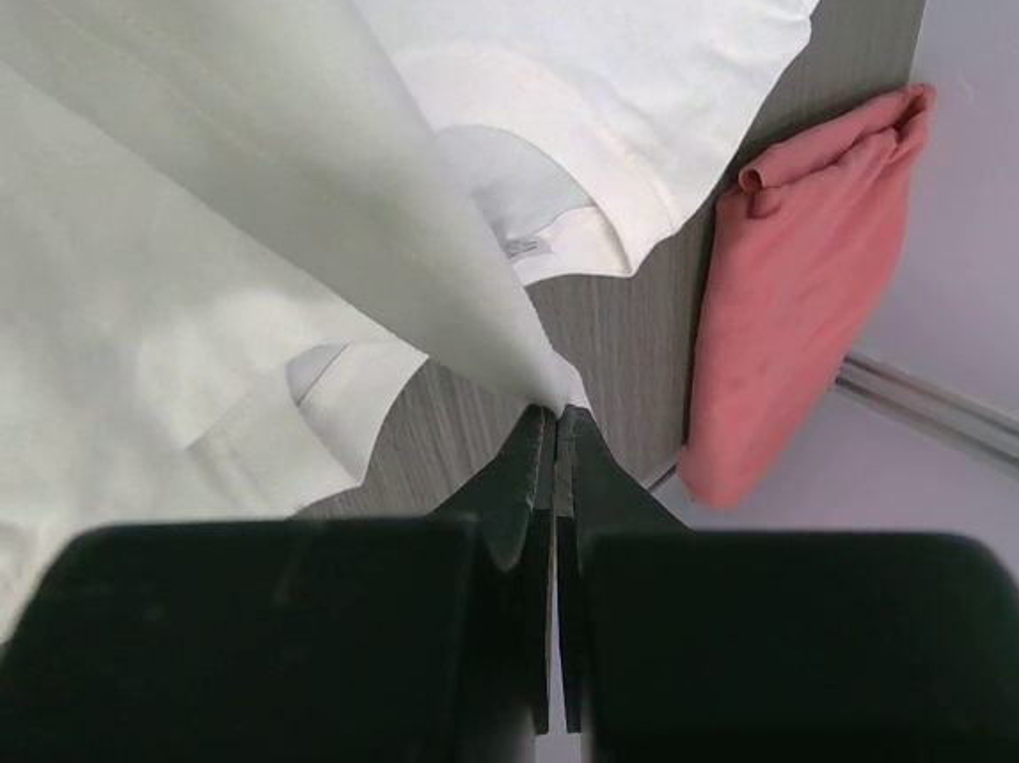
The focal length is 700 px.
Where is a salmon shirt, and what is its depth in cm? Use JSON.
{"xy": [799, 284], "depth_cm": 40.2}
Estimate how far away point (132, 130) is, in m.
0.157
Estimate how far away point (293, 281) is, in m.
0.202
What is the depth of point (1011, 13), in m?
0.421
